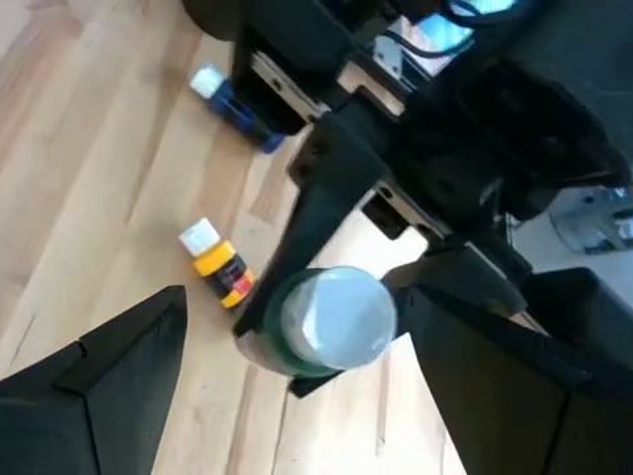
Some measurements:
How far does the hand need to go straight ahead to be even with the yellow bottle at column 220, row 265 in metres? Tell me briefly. 0.206 m ahead.
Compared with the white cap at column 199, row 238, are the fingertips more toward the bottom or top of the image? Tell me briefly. The fingertips are nearer the bottom of the image than the white cap at column 199, row 238.
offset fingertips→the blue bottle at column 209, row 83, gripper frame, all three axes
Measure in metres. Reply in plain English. To get to the blue bottle at column 209, row 83: 0.063 m left, 0.046 m up and 0.305 m forward.
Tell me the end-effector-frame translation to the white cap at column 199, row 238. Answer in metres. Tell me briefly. You'd move 0.063 m left, 0.064 m down and 0.214 m forward.
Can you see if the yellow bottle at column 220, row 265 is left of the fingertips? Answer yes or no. Yes.
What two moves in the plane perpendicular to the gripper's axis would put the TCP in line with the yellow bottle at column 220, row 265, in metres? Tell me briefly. Move the gripper 0.047 m left and 0.084 m down.
